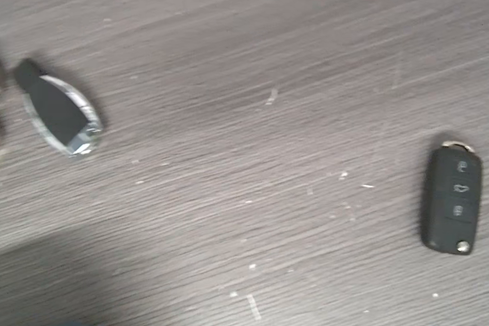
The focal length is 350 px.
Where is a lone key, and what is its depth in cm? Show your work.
Pixel: (451, 200)
Endpoints: (442, 252), (458, 141)
Apparent size = sqrt((458 - 442)^2 + (252 - 141)^2) = 112 px
True size ≈ 7.0 cm
Depth = focal length * true size / apparent size = 350 * 7.0 / 112 = 21.9 cm
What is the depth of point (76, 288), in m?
0.242
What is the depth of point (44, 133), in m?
0.240
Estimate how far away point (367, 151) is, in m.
0.244
